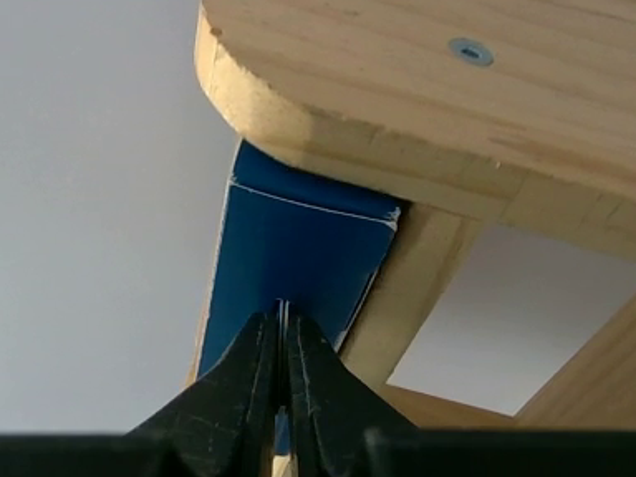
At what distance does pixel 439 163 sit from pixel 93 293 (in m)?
0.498

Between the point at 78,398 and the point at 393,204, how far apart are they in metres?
0.647

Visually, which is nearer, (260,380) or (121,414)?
(260,380)

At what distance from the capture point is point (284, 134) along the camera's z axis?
13.3 centimetres

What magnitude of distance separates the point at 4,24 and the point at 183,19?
4.60 inches

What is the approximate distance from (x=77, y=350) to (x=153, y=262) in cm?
16.7

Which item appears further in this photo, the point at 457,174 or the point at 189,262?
the point at 189,262

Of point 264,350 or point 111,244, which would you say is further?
point 111,244

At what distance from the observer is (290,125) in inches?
5.17

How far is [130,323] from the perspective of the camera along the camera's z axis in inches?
23.49

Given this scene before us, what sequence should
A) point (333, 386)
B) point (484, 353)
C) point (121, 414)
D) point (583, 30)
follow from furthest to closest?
point (121, 414)
point (484, 353)
point (583, 30)
point (333, 386)

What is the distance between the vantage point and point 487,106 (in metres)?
0.143

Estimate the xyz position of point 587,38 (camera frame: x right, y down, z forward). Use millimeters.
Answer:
(71, -53, 176)

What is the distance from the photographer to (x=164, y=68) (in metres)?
0.415

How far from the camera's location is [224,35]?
0.138 meters

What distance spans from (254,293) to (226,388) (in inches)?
2.19

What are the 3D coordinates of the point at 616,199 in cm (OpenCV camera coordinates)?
(6.0, -0.8, 13.4)

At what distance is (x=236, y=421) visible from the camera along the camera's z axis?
0.276ft

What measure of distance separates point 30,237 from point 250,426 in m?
0.498

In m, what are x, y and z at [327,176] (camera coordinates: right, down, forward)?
(0.002, -0.013, 0.138)

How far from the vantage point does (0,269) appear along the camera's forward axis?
55.9 cm

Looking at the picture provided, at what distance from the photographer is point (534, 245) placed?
470 mm

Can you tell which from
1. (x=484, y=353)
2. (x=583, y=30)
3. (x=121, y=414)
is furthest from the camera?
(x=121, y=414)
